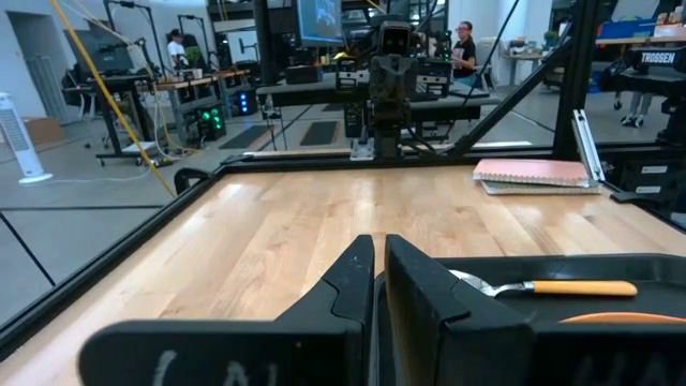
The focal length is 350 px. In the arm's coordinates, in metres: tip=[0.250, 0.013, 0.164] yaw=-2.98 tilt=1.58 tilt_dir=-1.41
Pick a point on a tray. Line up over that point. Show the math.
Tray: at (656, 271)
Where the gripper would land: below the picture
Gap right in the picture ≈ 0.297 m
Gap up in the picture ≈ 0.211 m
Picture right, in the arm's axes = (cos(yaw), sin(yaw)) = (cos(-2.98), sin(-2.98)) = (-0.987, -0.161)
Picture up, in the arm's axes = (-sin(yaw), cos(yaw)) = (0.161, -0.987)
Move = gap right × picture right + gap up × picture up = 0.297 × (-0.987, -0.161) + 0.211 × (0.161, -0.987) = (-0.259, -0.256) m
New position = tip + move = (0.250, 0.013) + (-0.259, -0.256) = (-0.009, -0.243) m
Length of the move = √((-0.259)² + (-0.256)²) = 0.364 m
Already lined up (within 0.02 m)? 0.364 ≥ 0.02, so no
